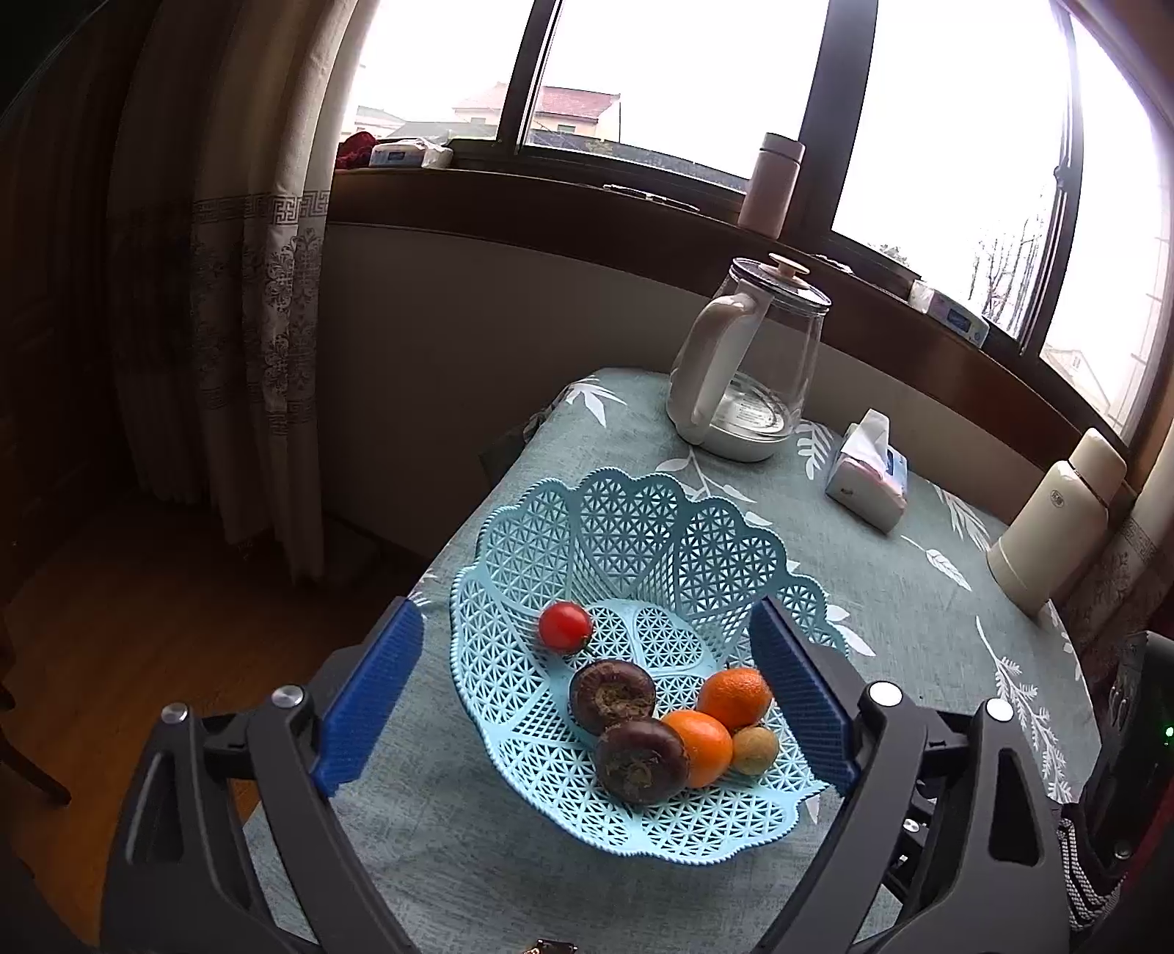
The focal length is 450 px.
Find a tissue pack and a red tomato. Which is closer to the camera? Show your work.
Tissue pack: at (870, 475), depth ≈ 40.6 cm
Red tomato: at (564, 624), depth ≈ 22.0 cm
Depths: 22.0 < 40.6
Answer: red tomato
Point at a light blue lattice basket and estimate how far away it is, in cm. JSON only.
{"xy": [670, 574], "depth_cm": 28.2}
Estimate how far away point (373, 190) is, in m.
0.622
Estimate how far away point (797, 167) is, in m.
0.473
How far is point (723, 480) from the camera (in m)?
0.412
